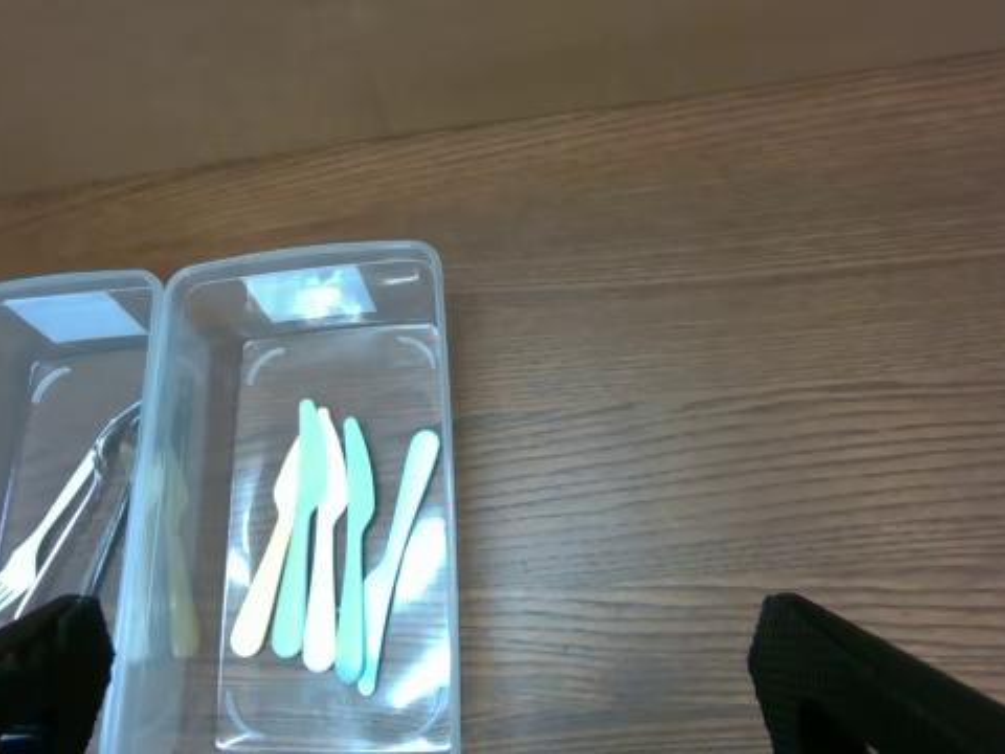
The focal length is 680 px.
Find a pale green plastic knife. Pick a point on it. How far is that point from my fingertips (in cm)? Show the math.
Where the fingertips would meet: at (419, 624), depth ≈ 9.5 cm
Pale green plastic knife: at (289, 618), depth ≈ 44.9 cm
Ahead = object depth − fingertip depth = 44.9 − 9.5 = 35.4 cm
Right of the fingertips ≈ -8.7 cm
Down from the fingertips ≈ 12.7 cm
Straight-line distance = √(ahead² + right² + down²) = √(35.4² + (-8.7)² + 12.7²) = 38.6 cm
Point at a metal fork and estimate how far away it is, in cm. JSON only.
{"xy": [11, 585], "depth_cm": 49.6}
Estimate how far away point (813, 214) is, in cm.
50.2
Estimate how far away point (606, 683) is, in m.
0.412
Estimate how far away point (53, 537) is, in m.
0.506
